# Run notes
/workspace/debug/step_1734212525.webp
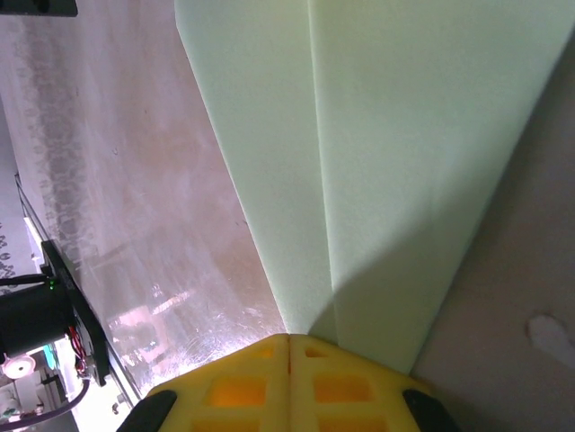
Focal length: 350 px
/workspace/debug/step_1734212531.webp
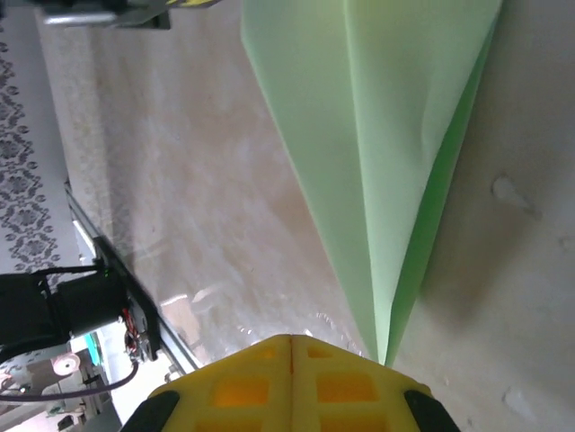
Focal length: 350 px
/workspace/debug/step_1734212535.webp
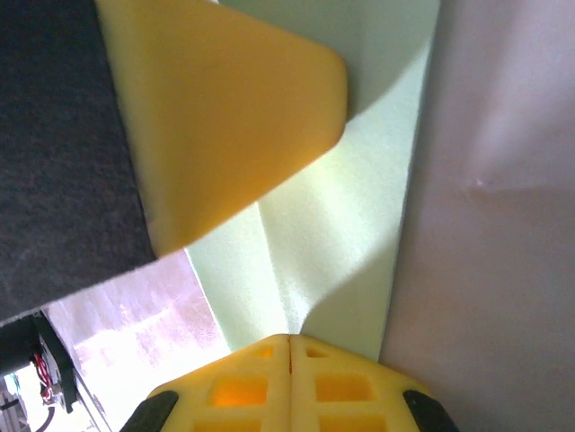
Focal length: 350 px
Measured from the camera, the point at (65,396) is 32.4cm away.
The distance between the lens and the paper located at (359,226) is 7.2cm.
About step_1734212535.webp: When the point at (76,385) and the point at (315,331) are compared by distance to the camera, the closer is the point at (315,331).
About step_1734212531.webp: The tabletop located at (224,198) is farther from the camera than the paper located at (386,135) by 8.6cm.
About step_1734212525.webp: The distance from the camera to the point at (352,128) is 6.6cm.
